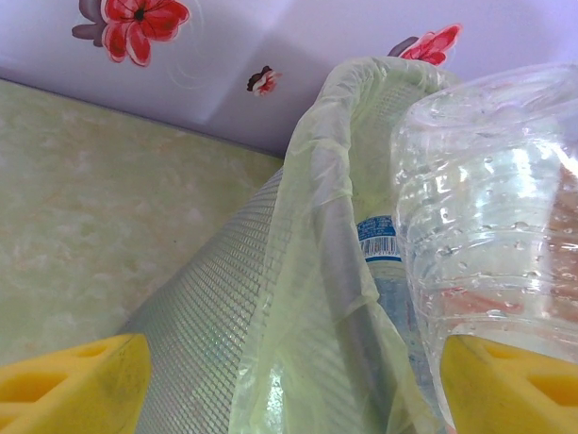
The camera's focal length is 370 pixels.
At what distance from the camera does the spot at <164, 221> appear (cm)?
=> 38.6 centimetres
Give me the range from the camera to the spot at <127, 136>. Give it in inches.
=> 15.8 inches
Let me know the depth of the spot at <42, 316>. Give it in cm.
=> 28.0 centimetres
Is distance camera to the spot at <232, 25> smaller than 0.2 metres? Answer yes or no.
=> no
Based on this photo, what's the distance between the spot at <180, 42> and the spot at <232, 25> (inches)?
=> 2.2 inches
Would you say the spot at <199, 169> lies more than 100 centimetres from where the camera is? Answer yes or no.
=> no
